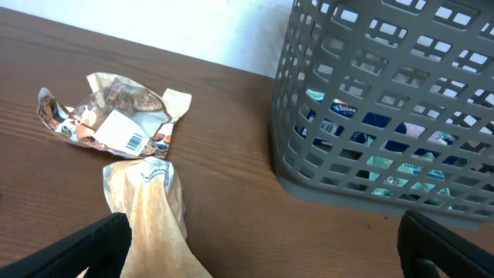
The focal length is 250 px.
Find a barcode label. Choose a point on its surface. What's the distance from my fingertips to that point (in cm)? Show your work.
Where the fingertips would meet: pixel (246, 228), depth ≈ 9.5 cm
Barcode label: pixel (119, 133), depth ≈ 27.2 cm
Forward = object depth - fingertip depth = 27.2 - 9.5 = 17.7 cm
Right of the fingertips ≈ -14.0 cm
Down from the fingertips ≈ -4.0 cm
Distance = √(forward² + right² + down²) = √(17.7² + (-14.0)² + (-4.0)²) = 22.9 cm
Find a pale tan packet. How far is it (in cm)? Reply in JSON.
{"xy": [141, 181], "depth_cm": 21.8}
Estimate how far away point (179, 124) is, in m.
0.376
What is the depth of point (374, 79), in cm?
19.5
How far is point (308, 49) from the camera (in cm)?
26.5
